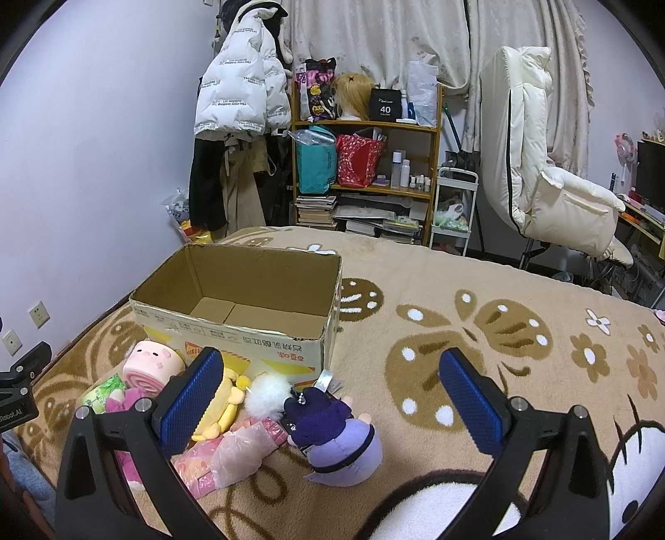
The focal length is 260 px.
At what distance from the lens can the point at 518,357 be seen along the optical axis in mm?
294

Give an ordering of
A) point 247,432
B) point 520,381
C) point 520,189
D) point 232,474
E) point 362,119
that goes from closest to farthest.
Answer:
point 232,474 → point 247,432 → point 520,381 → point 520,189 → point 362,119

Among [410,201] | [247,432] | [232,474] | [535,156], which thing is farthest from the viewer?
[410,201]

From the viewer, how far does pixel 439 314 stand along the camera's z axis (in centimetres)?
38.7

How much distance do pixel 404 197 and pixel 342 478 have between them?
1.202 meters

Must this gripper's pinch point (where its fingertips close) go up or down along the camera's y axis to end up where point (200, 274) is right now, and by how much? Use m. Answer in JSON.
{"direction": "up", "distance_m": 0.038}

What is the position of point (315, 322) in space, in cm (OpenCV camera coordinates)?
(-2.3, 6.8, 36.9)

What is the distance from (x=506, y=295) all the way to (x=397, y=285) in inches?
9.13

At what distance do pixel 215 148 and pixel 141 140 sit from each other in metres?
0.402

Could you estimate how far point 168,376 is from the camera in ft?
0.777

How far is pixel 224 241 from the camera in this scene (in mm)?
659

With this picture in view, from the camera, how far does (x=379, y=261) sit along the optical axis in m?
0.536

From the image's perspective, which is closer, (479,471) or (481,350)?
(479,471)

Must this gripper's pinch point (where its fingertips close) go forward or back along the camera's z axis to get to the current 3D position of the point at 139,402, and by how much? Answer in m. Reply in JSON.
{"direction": "back", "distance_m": 0.070}

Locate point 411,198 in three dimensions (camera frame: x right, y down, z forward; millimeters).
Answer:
(388, -373, 1165)

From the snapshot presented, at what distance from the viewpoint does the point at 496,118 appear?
25.55 inches

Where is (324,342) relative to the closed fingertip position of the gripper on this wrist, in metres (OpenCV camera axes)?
(-0.007, 0.020, 0.085)

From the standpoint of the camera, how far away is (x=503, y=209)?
729 millimetres

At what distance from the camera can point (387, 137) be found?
45.64 inches

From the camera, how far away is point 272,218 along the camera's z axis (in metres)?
1.314

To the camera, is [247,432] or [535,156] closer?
[247,432]

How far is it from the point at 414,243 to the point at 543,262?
96.7 cm

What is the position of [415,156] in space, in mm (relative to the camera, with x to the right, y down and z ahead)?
(441, -628, 1198)

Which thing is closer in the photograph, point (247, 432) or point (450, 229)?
point (247, 432)

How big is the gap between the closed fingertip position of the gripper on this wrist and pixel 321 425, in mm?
102

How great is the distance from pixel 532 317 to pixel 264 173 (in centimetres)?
125.7

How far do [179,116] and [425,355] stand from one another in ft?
4.822
